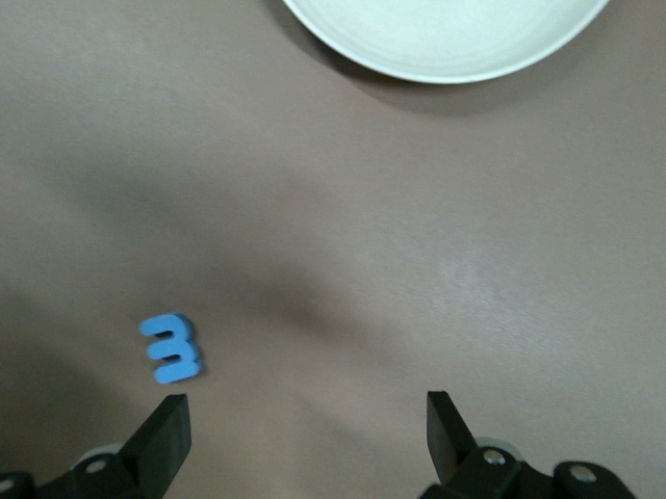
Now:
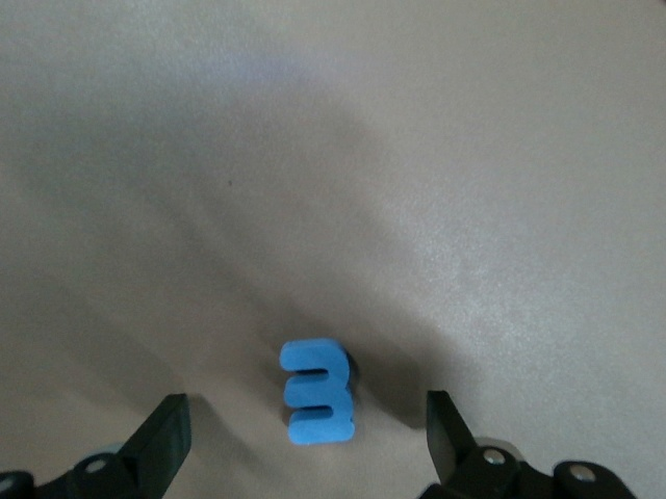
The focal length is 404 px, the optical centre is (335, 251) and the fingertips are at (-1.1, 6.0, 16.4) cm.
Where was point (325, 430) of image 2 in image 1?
[178, 371]
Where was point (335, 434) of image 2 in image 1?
[185, 372]
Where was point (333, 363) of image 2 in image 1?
[176, 327]
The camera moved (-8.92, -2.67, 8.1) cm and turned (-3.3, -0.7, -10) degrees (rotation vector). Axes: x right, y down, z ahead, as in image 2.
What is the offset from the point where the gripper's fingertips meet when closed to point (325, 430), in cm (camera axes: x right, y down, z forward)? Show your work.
Same point in image 1: (178, 371)
Lens distortion: small
Corrected for the turn = (178, 371) rotated by (3.3, 0.7, 10) degrees = (170, 318)
Disparity in x = 170 - 325 = -155 px
Pixels from centre = 170 - 335 = -165 px
Depth = (focal length * move right - pixels from centre * move ahead) / disparity = (404 * (-8.92) - (-165) * 8.1) / (-155) = (-3603.68 - (-1336.5)) / (-155) = -2267.18 / (-155) = 14.6 cm
Right of the camera = (x - centre x) * depth / focal length = (325 - 335) * 14.6 / 404 = -0.4 cm
Down from the camera = (y - centre y) * depth / focal length = (430 - 251) * 14.6 / 404 = 6.5 cm
Offset = (right, down, depth) - fingertips = (-0.4, 6.5, 14.6) - (-1.1, 6.0, 16.4) = (0.7, 0.5, -1.8) cm
Would closing now pinch that exact spot? yes
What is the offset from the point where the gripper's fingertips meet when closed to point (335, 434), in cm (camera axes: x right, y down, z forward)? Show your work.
Same point in image 1: (185, 372)
Lens distortion: small
Corrected for the turn = (185, 372) rotated by (3.3, 0.7, 10) degrees = (176, 320)
Disparity in x = 176 - 335 = -159 px
Pixels from centre = 176 - 335 = -159 px
Depth = (focal length * move right - pixels from centre * move ahead) / disparity = (404 * (-8.92) - (-159) * 8.1) / (-159) = (-3603.68 - (-1287.9)) / (-159) = -2315.78 / (-159) = 14.6 cm
Right of the camera = (x - centre x) * depth / focal length = (335 - 335) * 14.6 / 404 = 0.0 cm
Down from the camera = (y - centre y) * depth / focal length = (434 - 251) * 14.6 / 404 = 6.6 cm
Offset = (right, down, depth) - fingertips = (0.0, 6.6, 14.6) - (-1.1, 6.0, 16.4) = (1.1, 0.6, -1.8) cm
Would closing now pinch that exact spot? yes
